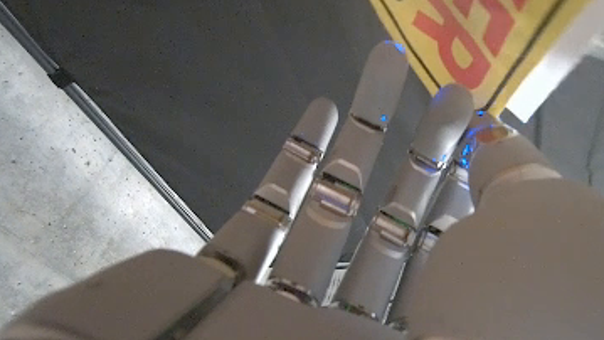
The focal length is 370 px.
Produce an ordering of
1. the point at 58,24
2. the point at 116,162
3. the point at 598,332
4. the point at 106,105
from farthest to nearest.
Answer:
the point at 116,162 > the point at 106,105 > the point at 58,24 > the point at 598,332

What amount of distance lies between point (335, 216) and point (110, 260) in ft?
2.795

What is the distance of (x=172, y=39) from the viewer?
0.656 meters

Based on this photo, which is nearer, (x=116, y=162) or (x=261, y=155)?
(x=261, y=155)

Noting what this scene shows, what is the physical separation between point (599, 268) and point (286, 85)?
2.049 feet

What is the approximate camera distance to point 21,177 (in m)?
0.741

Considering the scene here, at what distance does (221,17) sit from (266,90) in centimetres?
11.5

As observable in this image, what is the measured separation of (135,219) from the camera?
941 millimetres

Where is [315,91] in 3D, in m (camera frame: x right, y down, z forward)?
(0.029, -0.116, 0.646)

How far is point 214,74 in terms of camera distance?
0.677 metres

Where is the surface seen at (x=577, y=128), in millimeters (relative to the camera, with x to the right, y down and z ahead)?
(458, -67, 557)

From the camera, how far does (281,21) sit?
58.8 cm

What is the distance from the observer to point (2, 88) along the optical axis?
74.7 centimetres

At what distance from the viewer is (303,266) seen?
0.114 meters

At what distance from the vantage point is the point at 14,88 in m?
0.765

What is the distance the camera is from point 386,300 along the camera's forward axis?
0.372 feet

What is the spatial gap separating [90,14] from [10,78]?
0.683 feet

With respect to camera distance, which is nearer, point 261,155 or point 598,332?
point 598,332

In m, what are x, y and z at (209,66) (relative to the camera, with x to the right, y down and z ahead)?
(-0.138, -0.148, 0.668)

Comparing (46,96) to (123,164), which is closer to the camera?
(46,96)

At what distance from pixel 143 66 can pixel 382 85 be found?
63.8 cm

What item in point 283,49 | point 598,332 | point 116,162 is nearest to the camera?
point 598,332

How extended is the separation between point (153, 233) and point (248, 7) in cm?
59.6
